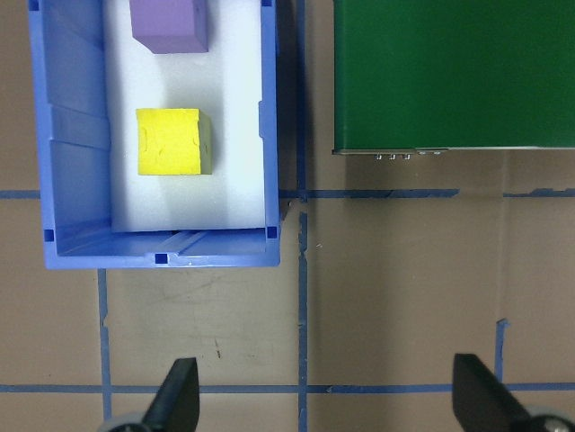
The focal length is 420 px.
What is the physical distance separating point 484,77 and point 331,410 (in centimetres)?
41.5

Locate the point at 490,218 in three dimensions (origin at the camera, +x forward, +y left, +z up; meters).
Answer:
(0.489, -0.234, -0.002)

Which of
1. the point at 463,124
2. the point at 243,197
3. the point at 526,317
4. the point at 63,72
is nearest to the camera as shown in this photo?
the point at 63,72

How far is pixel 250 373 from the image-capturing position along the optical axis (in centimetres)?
51.0

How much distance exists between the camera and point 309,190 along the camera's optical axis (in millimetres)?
488

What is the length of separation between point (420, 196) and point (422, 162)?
0.040 meters

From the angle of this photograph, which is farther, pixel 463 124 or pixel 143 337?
pixel 143 337

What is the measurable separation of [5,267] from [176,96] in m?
0.297

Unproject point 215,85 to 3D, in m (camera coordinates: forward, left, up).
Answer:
(0.443, 0.081, 0.140)

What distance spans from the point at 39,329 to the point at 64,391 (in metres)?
0.084

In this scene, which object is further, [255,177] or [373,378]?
[373,378]

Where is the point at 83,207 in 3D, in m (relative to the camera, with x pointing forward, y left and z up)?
(0.401, 0.200, 0.009)

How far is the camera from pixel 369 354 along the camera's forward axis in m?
0.506

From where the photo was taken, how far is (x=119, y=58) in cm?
44.2

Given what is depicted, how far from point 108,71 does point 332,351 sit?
40.8 centimetres

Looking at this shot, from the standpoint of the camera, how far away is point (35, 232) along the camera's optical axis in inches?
19.51

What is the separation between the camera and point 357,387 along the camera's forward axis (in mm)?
511

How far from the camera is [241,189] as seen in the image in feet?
1.484

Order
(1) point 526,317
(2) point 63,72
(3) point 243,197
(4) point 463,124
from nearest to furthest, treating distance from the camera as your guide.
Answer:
1. (2) point 63,72
2. (4) point 463,124
3. (3) point 243,197
4. (1) point 526,317

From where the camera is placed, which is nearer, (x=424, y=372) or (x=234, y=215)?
(x=234, y=215)

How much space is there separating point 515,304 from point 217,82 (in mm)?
431

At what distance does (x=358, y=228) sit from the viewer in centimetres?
49.2

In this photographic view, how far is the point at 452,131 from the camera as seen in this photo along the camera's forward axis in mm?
412
